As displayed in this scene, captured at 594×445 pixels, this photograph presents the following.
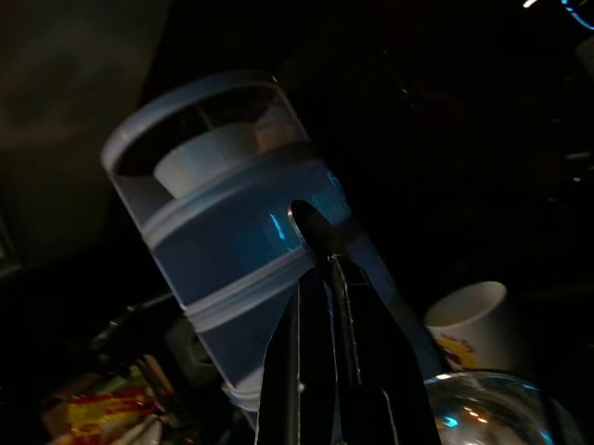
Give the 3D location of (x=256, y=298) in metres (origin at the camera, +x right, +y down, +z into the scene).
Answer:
(-0.051, 0.100, 0.465)

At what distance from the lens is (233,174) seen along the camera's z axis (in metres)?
0.461

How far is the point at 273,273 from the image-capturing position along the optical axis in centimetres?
45.5

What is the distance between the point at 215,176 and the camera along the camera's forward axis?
0.464 m

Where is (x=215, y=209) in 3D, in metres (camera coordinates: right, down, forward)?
(-0.101, -0.011, 0.462)

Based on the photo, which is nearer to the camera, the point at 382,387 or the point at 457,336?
the point at 382,387

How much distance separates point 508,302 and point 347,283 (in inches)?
14.44

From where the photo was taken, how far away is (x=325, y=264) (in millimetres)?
103

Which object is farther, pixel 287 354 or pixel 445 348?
pixel 445 348

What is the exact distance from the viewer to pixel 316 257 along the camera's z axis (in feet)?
0.392

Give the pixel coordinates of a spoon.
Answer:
[312, 232]

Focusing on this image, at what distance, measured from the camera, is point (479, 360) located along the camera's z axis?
0.383 m

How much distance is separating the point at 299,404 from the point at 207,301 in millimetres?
439

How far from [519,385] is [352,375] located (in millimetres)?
324

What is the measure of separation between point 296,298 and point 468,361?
0.378m

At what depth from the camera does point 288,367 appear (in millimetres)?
71

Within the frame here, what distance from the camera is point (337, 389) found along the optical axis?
0.229 feet
